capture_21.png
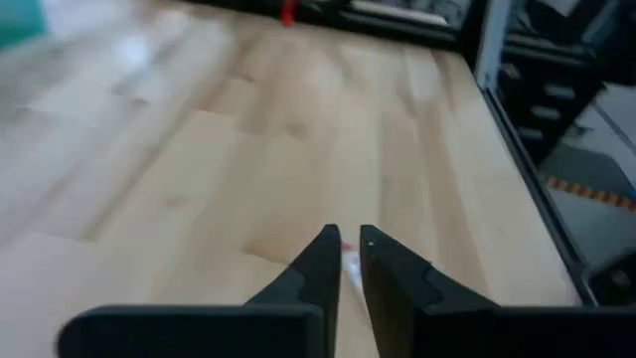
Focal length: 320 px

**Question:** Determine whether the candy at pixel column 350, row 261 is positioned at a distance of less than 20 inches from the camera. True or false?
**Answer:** True

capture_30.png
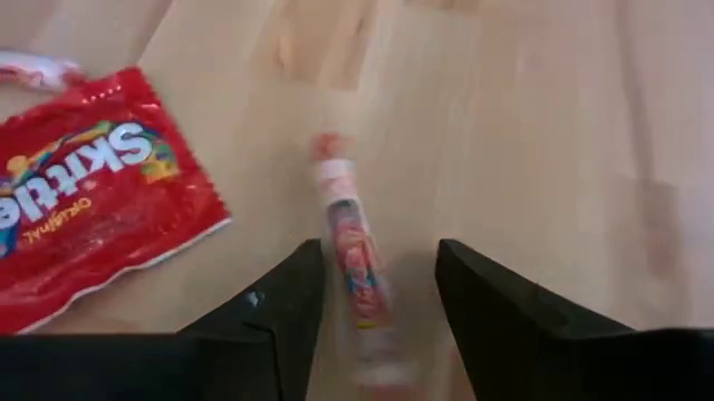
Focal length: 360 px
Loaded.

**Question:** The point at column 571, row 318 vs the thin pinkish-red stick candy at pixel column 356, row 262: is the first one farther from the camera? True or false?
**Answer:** False

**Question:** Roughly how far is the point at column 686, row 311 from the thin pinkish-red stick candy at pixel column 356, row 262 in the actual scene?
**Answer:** 3.9 inches

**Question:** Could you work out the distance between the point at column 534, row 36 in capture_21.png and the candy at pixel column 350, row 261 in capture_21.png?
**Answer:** 22.3 inches

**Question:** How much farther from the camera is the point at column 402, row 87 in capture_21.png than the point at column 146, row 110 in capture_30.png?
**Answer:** 11.0 inches

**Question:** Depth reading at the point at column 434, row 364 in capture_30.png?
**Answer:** 4.0 inches

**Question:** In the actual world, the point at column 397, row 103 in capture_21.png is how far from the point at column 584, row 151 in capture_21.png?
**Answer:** 88.9 inches

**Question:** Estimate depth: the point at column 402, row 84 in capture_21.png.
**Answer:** 16.0 inches

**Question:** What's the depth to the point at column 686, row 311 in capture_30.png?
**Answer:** 4.2 inches

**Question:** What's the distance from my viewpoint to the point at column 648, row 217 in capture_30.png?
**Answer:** 4.6 inches

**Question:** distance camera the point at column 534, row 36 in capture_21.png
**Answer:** 21.4 inches

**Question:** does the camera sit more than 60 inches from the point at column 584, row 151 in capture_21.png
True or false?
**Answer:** True

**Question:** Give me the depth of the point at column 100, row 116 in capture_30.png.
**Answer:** 4.8 inches

